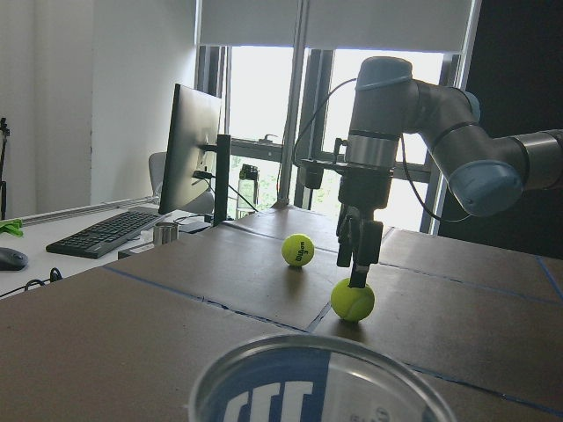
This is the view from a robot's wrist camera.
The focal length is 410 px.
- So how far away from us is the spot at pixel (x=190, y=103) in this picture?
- around 106.0 centimeters
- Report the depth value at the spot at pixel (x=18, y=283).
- around 85.9 centimeters
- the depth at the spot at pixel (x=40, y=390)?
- around 40.9 centimeters
